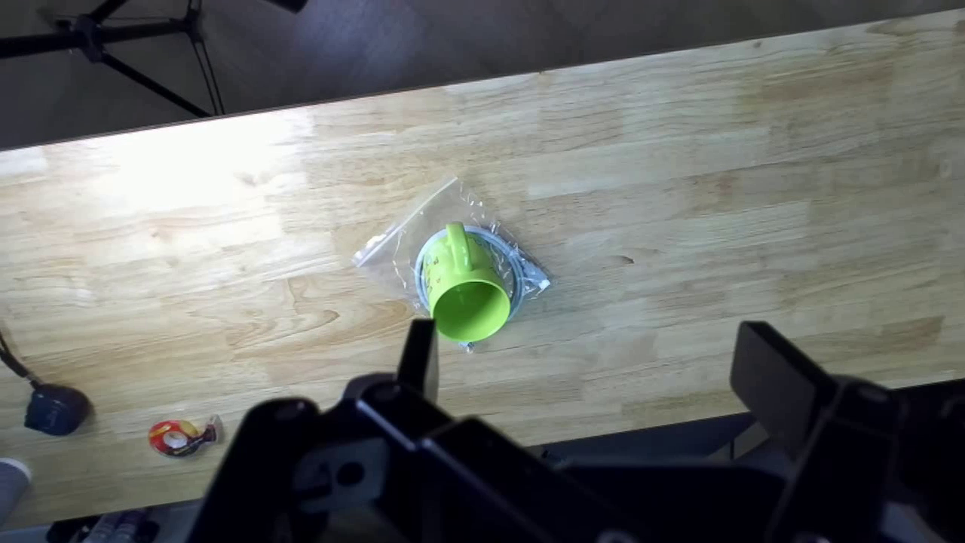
- grip width for the green cup: 8cm
- object length the green cup: 12cm
- viewer distance to the green cup: 66cm
